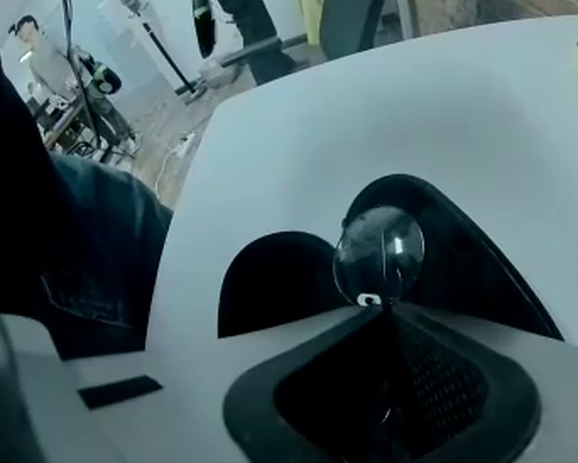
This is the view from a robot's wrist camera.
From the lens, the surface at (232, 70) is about 221.7 cm away.
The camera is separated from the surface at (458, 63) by 18.9 cm.
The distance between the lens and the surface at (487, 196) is 12.9 cm.
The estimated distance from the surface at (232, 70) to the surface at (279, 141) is 247.0 cm.
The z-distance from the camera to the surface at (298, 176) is 21.6 cm.
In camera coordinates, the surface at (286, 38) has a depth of 208.8 cm.
